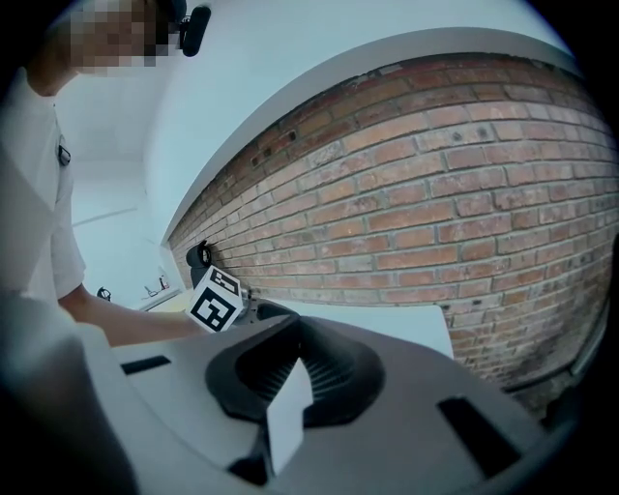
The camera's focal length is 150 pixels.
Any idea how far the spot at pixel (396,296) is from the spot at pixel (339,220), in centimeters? I get 29.2 centimeters.
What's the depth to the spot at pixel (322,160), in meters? The camera is 0.397 meters from the spot at pixel (322,160).
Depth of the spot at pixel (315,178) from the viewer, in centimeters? Looks like 42.4 centimeters.
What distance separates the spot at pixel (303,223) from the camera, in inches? That's 19.4 inches.
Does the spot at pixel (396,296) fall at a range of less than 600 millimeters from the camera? Yes
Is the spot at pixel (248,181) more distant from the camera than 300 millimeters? Yes
